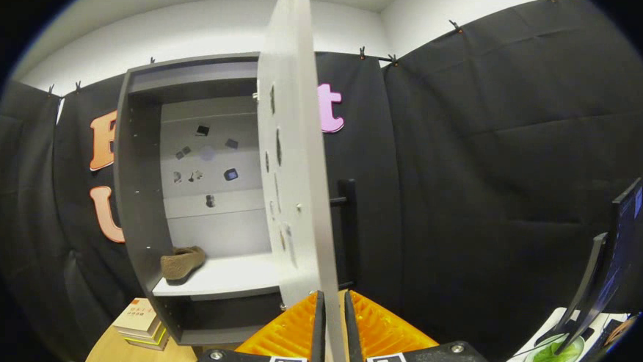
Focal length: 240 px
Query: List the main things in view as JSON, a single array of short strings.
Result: ["cabinet", "cabinet door", "brown shoe", "stack of books", "black curtains", "wall letters", "orange gripper fingers", "monitor", "green object"]
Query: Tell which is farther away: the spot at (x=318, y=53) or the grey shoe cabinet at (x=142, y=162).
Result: the spot at (x=318, y=53)
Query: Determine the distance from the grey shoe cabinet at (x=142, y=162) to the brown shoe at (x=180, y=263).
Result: 12.5 inches
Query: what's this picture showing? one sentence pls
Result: A wide-angle gripper view of a grey and white cabinet with its door open and a brown shoe inside, in a room hung with black curtains.
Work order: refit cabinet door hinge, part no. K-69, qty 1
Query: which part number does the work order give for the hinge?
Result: K-69
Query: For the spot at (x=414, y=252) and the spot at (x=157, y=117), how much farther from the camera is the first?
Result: 23.6 inches
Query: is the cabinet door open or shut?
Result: Open
